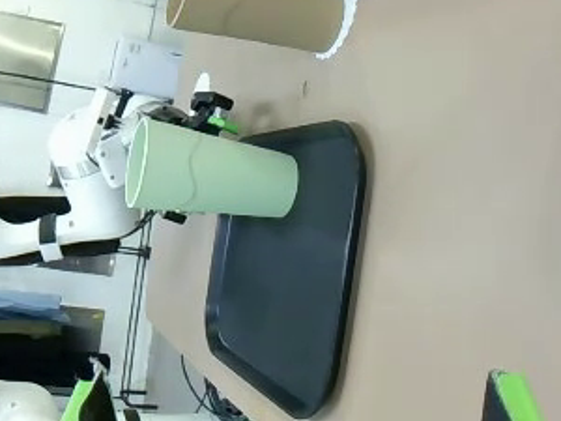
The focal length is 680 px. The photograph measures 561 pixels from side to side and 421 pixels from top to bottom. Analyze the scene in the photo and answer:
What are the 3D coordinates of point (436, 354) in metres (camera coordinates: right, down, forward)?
(0.103, 0.095, 0.434)

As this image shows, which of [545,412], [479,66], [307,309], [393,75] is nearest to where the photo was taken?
[545,412]

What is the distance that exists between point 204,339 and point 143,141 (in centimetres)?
33.8

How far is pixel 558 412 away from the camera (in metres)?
0.330

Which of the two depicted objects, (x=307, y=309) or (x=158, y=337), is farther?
(x=158, y=337)

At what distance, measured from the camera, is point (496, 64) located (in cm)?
41.6

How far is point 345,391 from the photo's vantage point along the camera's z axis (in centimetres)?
53.4

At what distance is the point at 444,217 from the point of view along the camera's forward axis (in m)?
0.451

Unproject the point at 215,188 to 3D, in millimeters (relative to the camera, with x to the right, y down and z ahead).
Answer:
(-60, -21, 629)

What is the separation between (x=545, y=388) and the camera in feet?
1.122

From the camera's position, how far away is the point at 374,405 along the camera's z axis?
491mm

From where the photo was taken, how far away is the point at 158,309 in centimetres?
113.2

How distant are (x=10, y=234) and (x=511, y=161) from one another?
69.2 cm

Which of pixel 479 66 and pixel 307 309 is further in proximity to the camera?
pixel 307 309

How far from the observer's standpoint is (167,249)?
44.22 inches

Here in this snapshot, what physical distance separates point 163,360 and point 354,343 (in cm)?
377.8

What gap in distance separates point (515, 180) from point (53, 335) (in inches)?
163.49

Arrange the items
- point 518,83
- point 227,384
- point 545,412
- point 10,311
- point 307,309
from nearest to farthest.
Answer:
point 545,412
point 518,83
point 307,309
point 227,384
point 10,311

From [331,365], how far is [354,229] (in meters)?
0.112

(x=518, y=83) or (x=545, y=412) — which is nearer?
(x=545, y=412)

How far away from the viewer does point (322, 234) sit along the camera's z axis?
0.594 m

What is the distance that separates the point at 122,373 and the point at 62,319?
543mm

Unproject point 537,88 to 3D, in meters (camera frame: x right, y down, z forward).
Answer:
(0.152, -0.072, 0.378)
